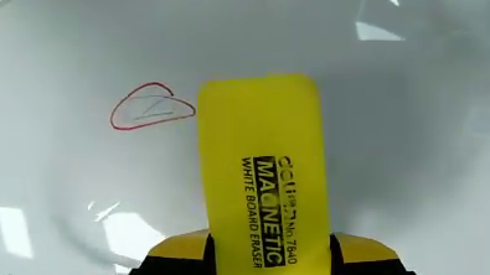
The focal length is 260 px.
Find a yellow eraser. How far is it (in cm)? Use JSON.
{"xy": [259, 123], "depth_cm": 9.8}
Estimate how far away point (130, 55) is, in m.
0.152
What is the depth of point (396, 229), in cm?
15.0
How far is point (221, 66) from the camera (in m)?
0.156
